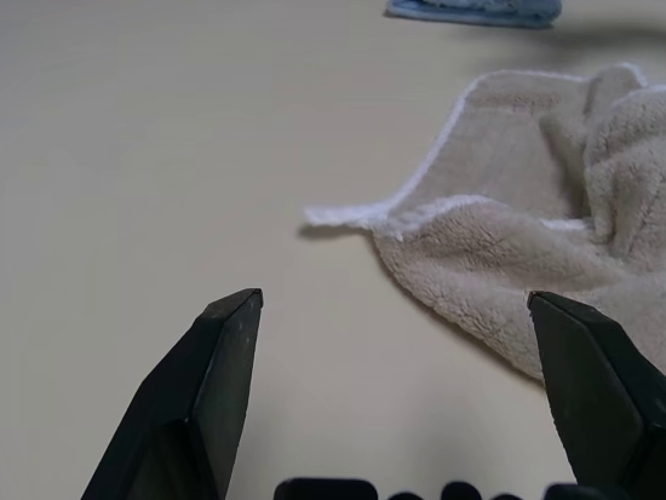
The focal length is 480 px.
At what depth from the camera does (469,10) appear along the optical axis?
46.4 centimetres

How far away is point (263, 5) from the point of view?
1.799ft

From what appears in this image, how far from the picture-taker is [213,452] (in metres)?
0.082

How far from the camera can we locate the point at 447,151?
33.0cm

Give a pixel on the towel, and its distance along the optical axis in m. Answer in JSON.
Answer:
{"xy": [592, 265], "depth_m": 0.220}

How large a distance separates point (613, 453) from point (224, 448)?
68 mm

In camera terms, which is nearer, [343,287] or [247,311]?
[247,311]

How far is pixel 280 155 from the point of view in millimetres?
339

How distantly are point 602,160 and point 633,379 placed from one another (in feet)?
0.604

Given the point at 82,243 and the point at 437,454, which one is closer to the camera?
the point at 437,454

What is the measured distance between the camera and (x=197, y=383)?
0.081 meters

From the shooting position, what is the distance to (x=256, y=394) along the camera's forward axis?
214 millimetres

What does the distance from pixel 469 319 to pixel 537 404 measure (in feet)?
0.154

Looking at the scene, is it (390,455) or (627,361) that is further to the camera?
(390,455)

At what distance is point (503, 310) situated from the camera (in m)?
0.222

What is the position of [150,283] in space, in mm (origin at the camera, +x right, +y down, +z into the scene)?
(-99, 19, 263)

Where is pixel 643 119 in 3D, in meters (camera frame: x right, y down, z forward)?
(0.144, -0.061, 0.216)

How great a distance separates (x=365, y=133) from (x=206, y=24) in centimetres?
27.8
